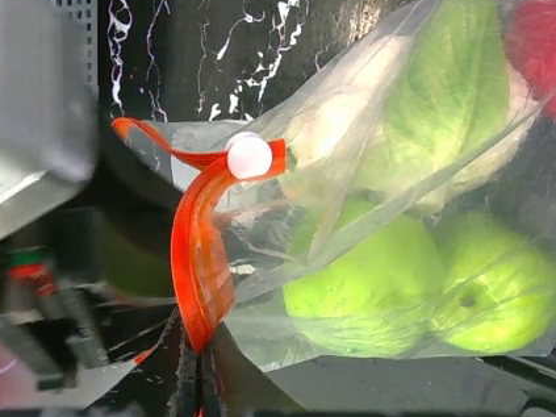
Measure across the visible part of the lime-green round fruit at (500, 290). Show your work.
Physical span ≈ 6.9 cm
Endpoints: (498, 352), (503, 226)
Span in the image = √((503 - 498)² + (352 - 226)²) = 126 px
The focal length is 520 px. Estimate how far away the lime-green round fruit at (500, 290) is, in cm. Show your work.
Depth = focal length × physical span / span in the image = 520 × 6.9 / 126 = 28.5 cm
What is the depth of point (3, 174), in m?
0.09
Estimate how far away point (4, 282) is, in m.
0.13
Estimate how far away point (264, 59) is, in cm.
36.3
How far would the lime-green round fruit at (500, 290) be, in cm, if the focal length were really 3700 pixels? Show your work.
Depth = focal length × physical span / span in the image = 3700 × 6.9 / 126 = 202.6 cm
